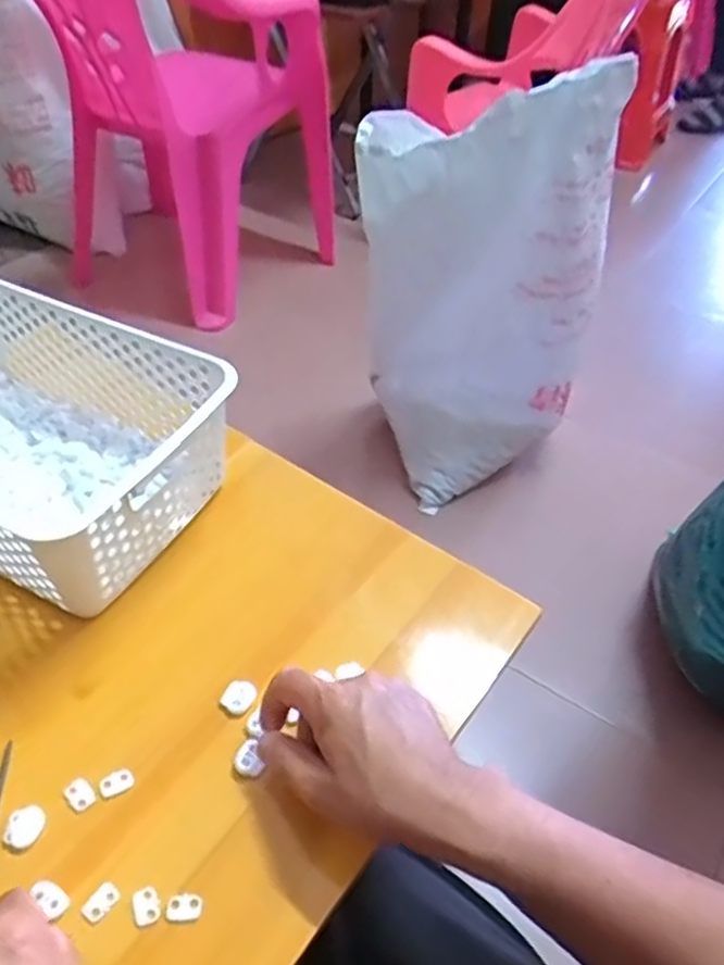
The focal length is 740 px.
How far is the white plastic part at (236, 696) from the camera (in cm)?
49.9
